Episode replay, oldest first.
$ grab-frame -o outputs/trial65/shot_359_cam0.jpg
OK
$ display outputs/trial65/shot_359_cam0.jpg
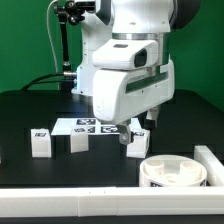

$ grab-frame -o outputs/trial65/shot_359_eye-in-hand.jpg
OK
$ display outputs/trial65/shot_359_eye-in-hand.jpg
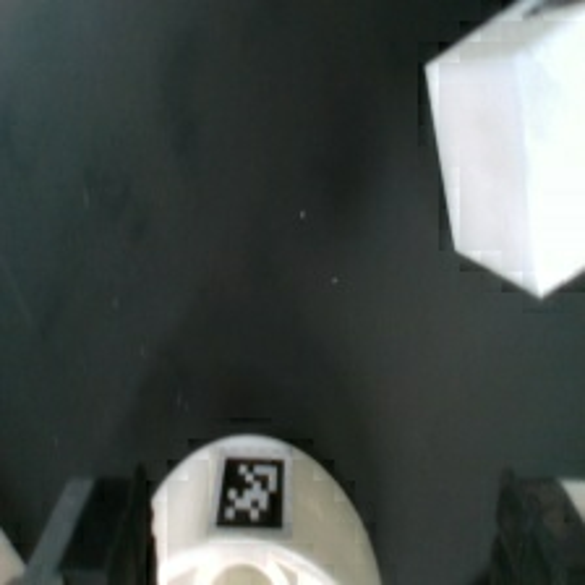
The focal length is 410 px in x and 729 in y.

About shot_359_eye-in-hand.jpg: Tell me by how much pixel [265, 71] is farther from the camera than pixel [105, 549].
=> 5.7 centimeters
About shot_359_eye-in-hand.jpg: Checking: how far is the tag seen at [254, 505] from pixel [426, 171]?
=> 8.0 centimeters
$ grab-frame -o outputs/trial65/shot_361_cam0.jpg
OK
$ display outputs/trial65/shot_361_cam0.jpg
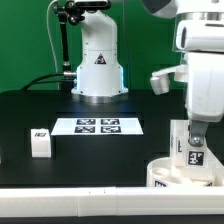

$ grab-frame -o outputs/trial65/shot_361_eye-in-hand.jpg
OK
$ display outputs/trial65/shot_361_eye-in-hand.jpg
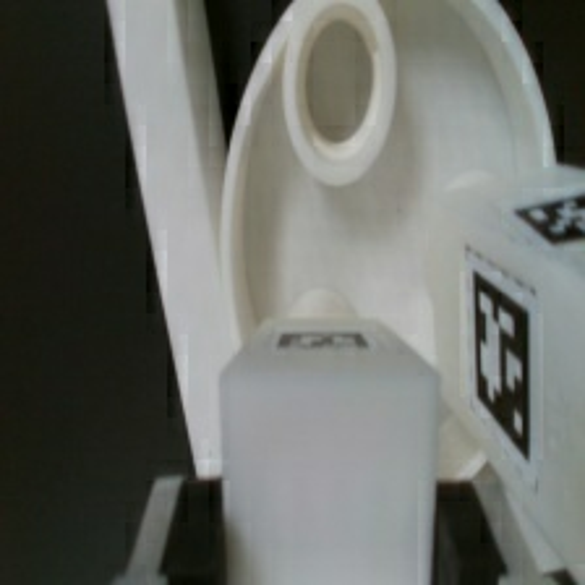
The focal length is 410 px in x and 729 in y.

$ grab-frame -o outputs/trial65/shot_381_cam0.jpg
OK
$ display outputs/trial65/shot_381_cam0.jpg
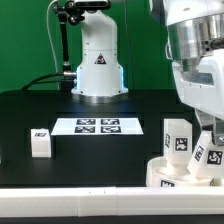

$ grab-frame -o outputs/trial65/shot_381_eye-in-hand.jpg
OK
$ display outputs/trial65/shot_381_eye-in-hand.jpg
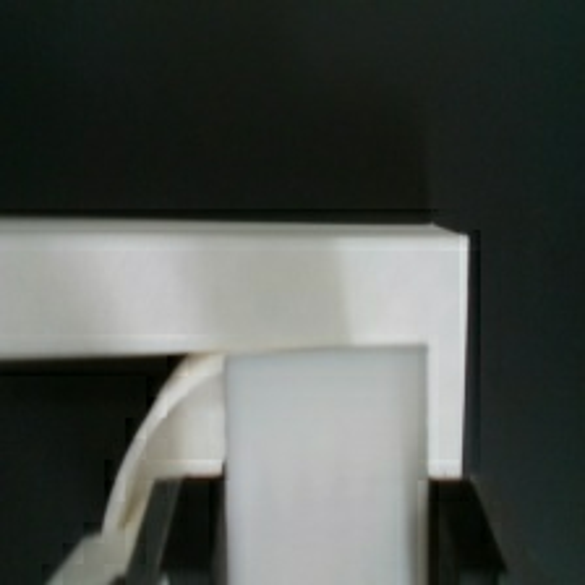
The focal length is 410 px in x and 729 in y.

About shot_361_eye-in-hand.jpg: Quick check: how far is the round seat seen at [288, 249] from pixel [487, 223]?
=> 6.8 centimeters
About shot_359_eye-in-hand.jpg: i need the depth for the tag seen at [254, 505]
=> 12.9 centimeters
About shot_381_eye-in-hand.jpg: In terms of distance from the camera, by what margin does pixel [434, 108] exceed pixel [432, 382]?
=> 2.2 centimeters
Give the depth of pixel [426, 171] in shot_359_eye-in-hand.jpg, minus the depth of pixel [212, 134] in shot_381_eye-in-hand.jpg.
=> -2.2 centimeters
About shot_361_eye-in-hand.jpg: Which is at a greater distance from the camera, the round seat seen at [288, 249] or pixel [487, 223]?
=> the round seat seen at [288, 249]
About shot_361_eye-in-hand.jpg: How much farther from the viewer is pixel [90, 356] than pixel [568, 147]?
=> 3.6 centimeters
